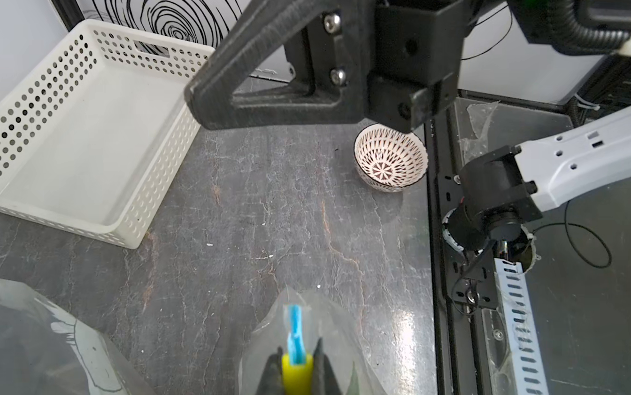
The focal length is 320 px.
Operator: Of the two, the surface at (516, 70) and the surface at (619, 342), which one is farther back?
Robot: the surface at (516, 70)
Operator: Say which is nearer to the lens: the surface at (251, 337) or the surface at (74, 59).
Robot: the surface at (251, 337)
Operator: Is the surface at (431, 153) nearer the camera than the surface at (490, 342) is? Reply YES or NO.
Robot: NO
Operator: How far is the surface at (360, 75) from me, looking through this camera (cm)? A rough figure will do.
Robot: 14cm
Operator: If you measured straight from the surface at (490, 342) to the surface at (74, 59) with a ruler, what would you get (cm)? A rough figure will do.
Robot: 77cm
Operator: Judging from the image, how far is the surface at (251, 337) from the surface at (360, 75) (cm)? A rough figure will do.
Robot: 34cm
